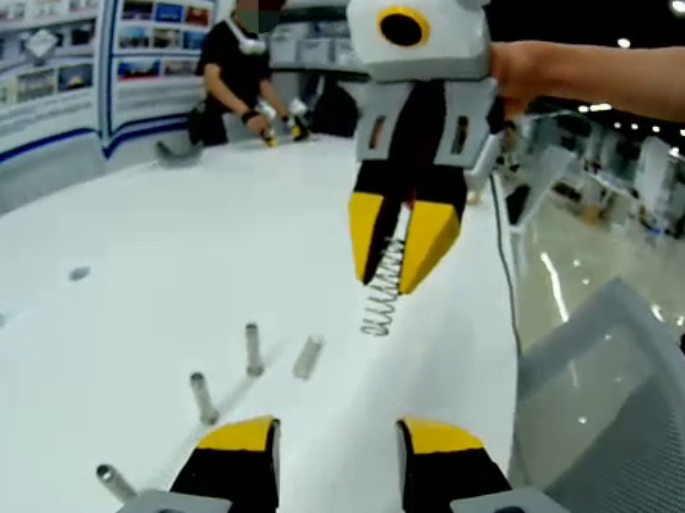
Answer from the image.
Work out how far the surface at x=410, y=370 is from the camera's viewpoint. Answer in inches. 12.6 in
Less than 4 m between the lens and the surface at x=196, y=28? Yes
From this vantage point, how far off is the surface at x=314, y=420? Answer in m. 0.254 m
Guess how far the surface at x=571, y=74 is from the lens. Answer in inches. 7.2 in
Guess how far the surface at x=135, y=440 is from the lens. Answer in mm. 197 mm
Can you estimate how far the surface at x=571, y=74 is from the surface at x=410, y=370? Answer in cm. 32.2 cm
